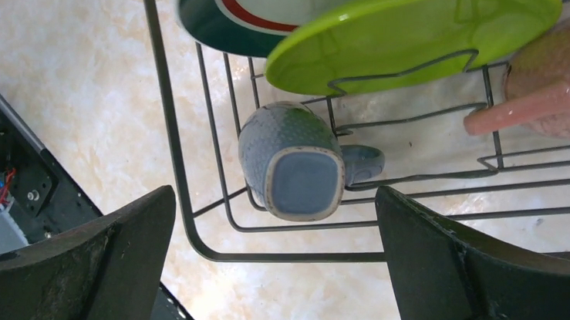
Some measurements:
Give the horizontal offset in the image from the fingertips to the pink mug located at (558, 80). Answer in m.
0.125 m to the right
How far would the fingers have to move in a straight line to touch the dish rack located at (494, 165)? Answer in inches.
7.3 in
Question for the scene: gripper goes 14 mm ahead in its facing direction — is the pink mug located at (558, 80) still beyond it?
yes
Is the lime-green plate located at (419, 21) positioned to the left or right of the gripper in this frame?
right
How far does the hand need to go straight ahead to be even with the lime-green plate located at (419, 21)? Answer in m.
0.062 m
